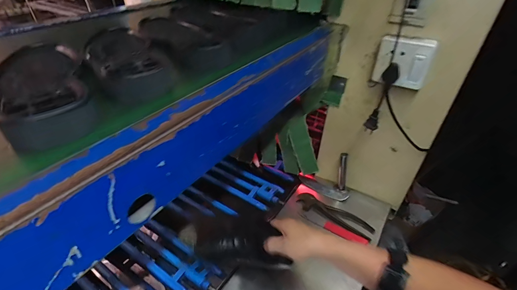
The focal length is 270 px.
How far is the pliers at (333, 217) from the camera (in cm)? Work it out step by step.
Edge pixels: (297, 196), (373, 233)
Physical size across the view ≈ 20.6 cm
Apparent size = sqrt((373 - 297)^2 + (233 - 196)^2) = 85 px
Depth = focal length * physical size / apparent size = 270 * 20.6 / 85 = 65.4 cm
